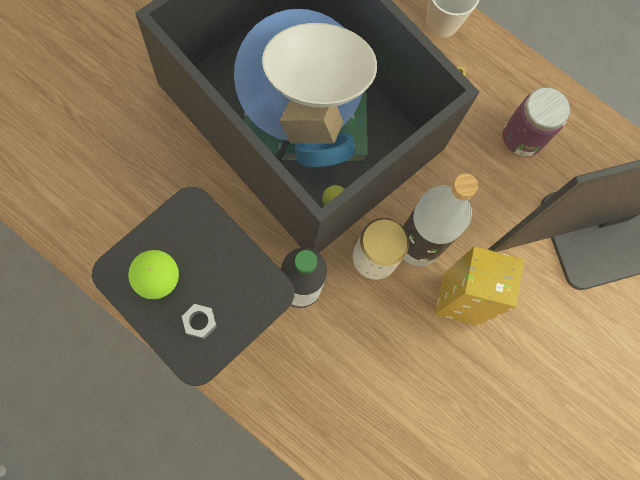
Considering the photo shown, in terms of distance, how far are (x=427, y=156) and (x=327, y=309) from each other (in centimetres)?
29.4

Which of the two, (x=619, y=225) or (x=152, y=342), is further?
(x=619, y=225)

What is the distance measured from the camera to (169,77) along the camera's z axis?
1137 millimetres

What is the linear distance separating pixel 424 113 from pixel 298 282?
37.2 cm

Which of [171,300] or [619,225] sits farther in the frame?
[619,225]

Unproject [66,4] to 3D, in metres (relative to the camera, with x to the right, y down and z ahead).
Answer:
(-0.440, -0.409, 1.273)

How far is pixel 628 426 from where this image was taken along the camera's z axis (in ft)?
3.786

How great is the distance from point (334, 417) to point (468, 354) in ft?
0.772

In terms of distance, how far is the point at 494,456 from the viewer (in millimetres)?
1129

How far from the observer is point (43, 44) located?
125.2cm

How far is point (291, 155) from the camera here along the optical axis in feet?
3.968

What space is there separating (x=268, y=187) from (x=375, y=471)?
45.9 centimetres

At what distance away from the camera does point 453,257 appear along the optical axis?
1205mm

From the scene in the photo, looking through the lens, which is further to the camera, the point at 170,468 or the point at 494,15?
the point at 494,15

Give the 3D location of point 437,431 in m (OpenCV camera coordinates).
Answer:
(0.181, 0.296, 1.133)

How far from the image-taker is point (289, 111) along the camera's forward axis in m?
1.114

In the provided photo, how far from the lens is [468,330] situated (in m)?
1.176

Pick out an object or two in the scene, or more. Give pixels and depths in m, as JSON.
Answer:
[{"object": "bowl", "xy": [319, 64], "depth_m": 1.118}, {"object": "box", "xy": [480, 286], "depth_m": 1.000}]
